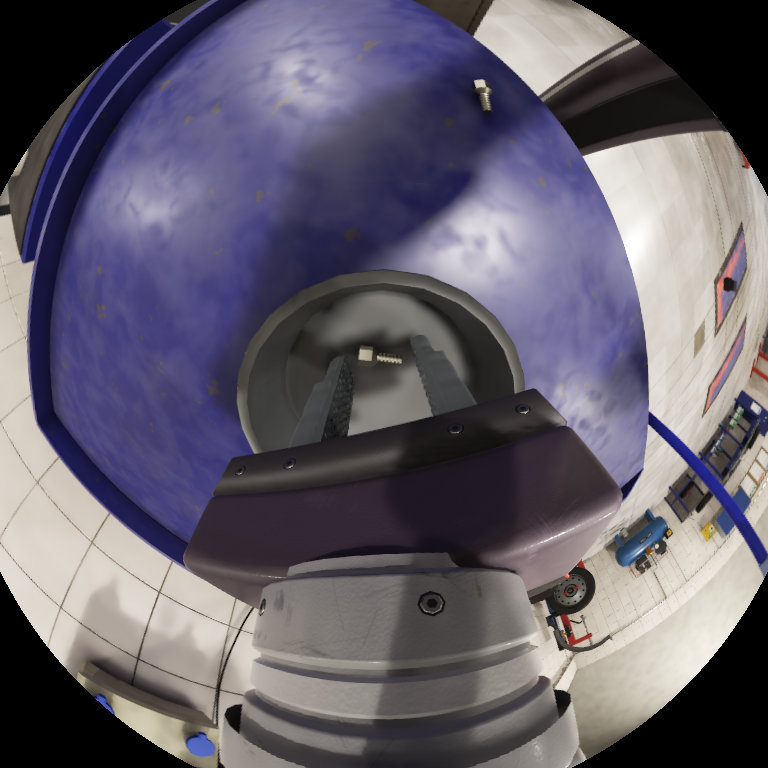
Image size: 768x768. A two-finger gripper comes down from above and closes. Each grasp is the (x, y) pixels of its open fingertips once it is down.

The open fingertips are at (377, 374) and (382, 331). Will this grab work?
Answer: Yes

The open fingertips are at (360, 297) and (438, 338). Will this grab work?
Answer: No

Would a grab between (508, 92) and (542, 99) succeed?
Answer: No

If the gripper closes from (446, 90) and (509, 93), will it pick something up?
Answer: Yes

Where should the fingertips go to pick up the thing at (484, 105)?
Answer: [[451, 83], [507, 113]]

